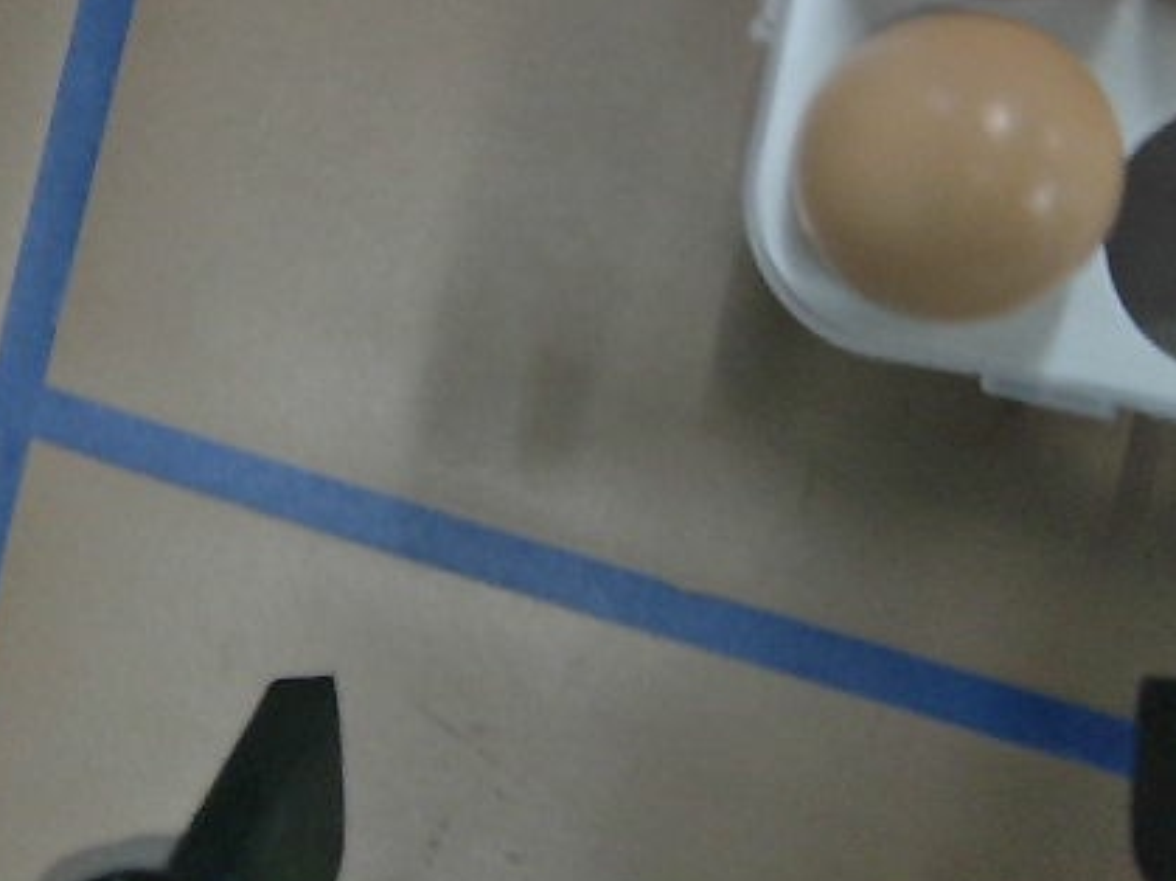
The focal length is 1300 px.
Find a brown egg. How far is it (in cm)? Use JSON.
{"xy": [961, 178], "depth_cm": 15.9}
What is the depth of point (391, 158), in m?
0.227
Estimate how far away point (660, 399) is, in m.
0.227
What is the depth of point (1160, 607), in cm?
22.3
